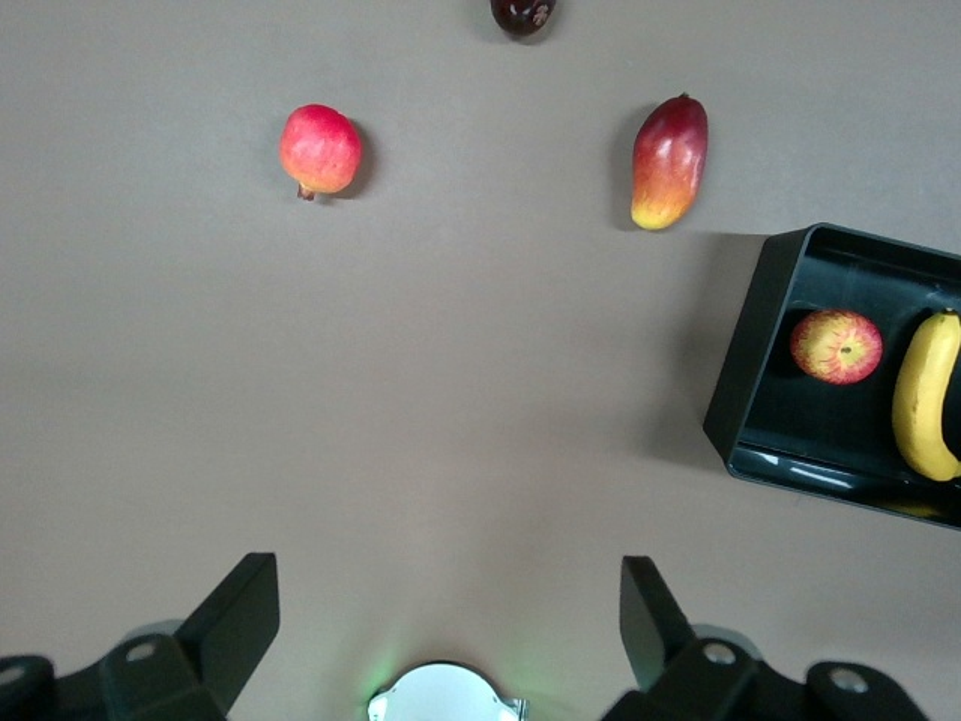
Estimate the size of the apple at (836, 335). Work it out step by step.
Actual span: about 7.1 cm
Edges: (836, 310), (836, 383)
Span in pixels = 383 - 310 = 73 px
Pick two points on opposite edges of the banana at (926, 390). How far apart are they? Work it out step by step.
Actual span: about 16.0 cm
Edges: (926, 320), (926, 476)
Span in pixels = 476 - 320 = 156 px
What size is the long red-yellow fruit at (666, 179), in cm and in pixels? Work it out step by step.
Actual span: about 11.8 cm
Edges: (660, 229), (676, 98)
Span in pixels = sqrt((676 - 660)^2 + (229 - 98)^2) = 132 px
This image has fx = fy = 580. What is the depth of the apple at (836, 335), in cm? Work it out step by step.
Distance = focal length * actual span / span in pixels = 580 * 7.1 / 73 = 56.4 cm
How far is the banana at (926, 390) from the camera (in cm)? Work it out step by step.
Distance = focal length * actual span / span in pixels = 580 * 16.0 / 156 = 59.5 cm
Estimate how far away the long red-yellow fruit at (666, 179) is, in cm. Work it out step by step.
Distance = focal length * actual span / span in pixels = 580 * 11.8 / 132 = 51.8 cm
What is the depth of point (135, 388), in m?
0.66
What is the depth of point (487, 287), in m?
0.62
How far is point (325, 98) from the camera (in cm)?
58.2
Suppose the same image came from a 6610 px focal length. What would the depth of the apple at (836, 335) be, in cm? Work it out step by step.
Distance = focal length * actual span / span in pixels = 6610 * 7.1 / 73 = 642.9 cm
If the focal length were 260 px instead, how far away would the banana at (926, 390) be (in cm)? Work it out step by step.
Distance = focal length * actual span / span in pixels = 260 * 16.0 / 156 = 26.7 cm
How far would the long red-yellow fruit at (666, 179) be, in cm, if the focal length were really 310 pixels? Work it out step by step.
Distance = focal length * actual span / span in pixels = 310 * 11.8 / 132 = 27.7 cm
